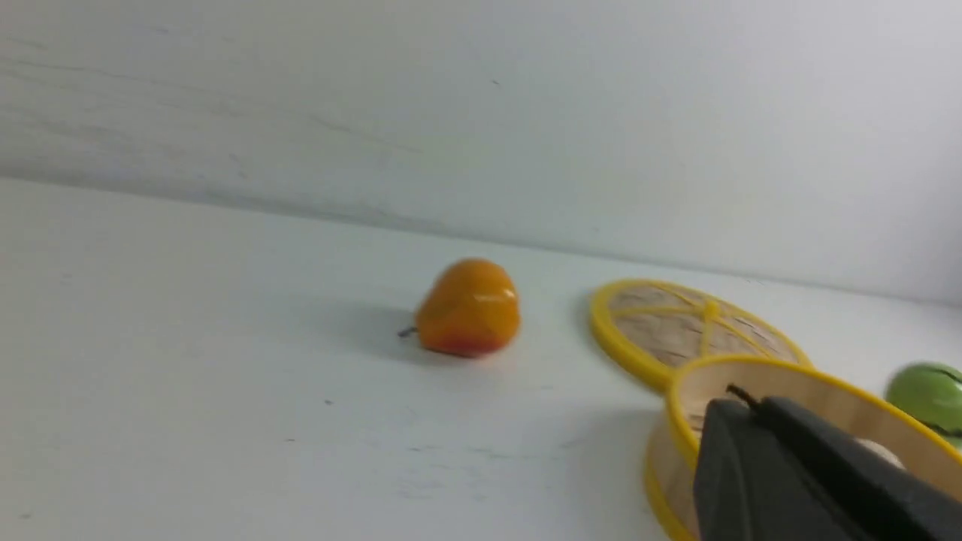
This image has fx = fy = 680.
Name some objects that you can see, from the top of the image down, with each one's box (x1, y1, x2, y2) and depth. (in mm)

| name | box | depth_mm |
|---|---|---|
| yellow round lid | [591, 280, 810, 391] | 627 |
| yellow round basket | [644, 356, 962, 541] | 437 |

